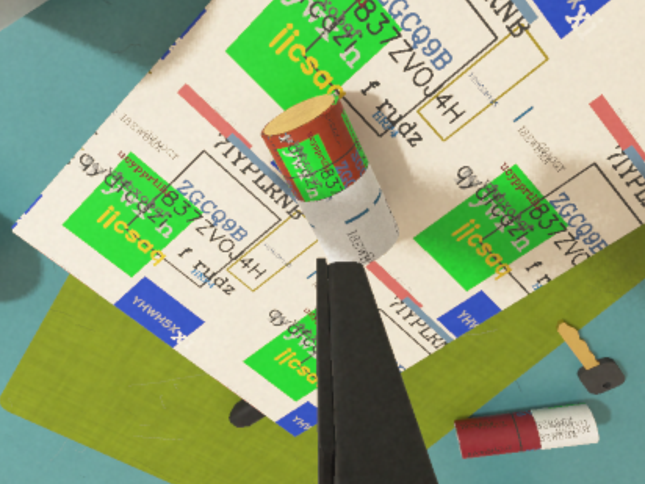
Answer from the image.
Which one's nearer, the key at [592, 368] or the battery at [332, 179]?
battery
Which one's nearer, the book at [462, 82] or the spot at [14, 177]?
book at [462, 82]
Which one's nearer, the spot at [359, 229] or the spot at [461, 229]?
spot at [359, 229]
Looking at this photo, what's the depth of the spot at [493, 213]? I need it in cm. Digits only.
18.4
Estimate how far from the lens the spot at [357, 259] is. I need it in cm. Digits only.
16.4
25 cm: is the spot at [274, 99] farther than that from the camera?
no
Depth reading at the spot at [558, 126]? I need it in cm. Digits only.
16.6
